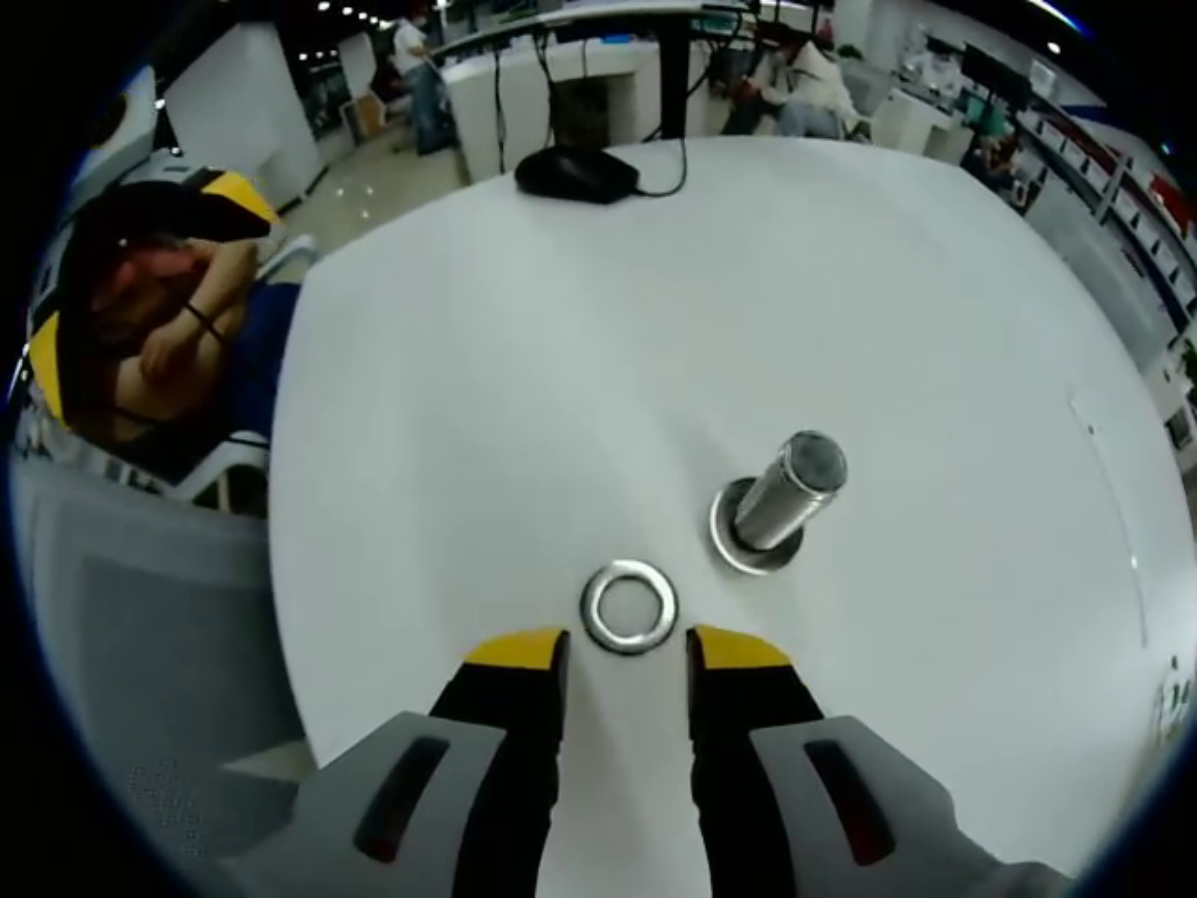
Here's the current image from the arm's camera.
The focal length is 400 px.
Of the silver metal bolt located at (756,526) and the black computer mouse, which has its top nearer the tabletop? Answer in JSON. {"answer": "black computer mouse"}
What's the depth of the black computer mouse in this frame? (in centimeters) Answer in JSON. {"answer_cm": 25.0}
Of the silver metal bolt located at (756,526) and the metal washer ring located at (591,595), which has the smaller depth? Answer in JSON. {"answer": "silver metal bolt"}
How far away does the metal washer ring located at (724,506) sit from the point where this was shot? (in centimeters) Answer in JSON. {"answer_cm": 14.0}
